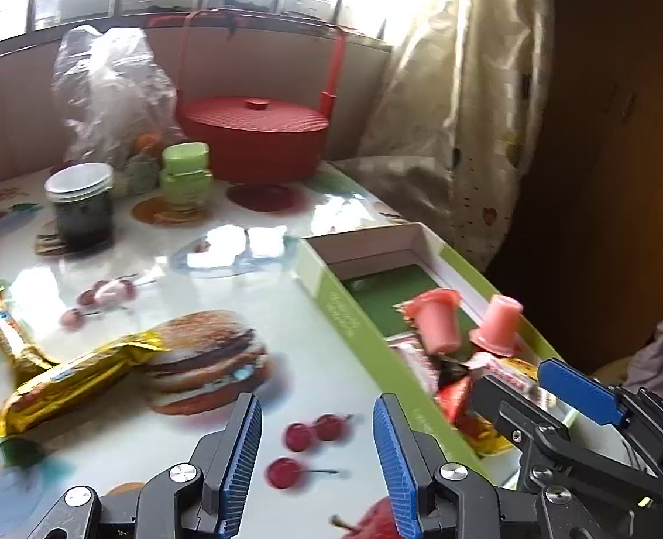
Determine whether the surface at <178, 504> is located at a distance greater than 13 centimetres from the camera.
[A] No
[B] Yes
A
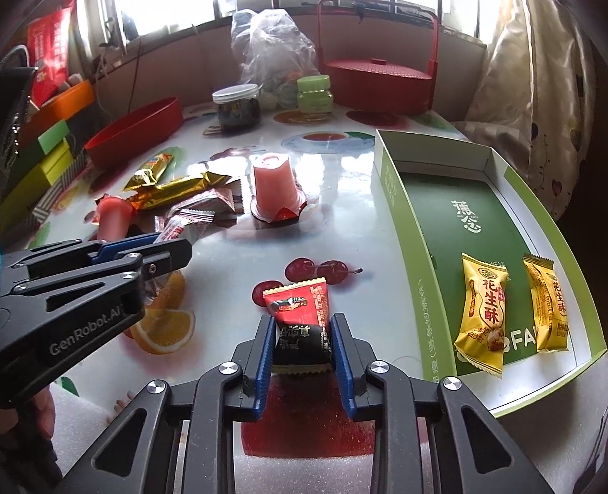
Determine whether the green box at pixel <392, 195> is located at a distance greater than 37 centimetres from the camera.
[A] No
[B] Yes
A
